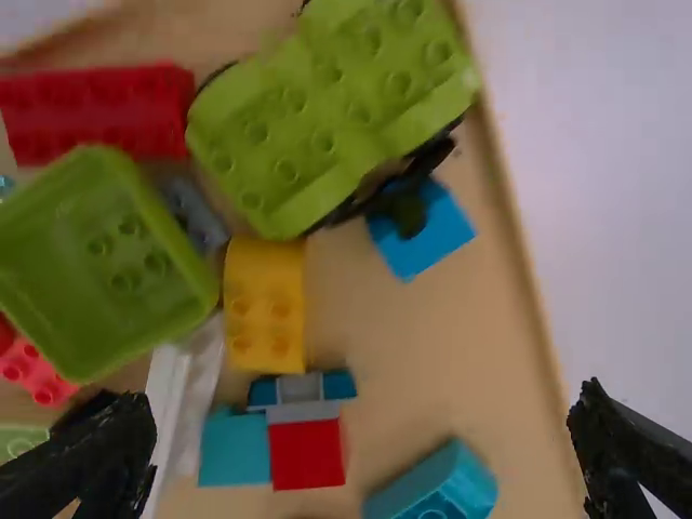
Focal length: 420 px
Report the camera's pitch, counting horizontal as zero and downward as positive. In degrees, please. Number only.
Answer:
72
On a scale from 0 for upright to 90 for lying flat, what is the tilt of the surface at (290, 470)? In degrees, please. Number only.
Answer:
67
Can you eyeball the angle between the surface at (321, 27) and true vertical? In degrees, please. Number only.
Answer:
73
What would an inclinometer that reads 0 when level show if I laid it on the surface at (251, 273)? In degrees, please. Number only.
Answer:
22
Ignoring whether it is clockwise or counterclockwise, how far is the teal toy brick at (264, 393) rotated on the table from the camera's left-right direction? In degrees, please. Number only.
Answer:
7
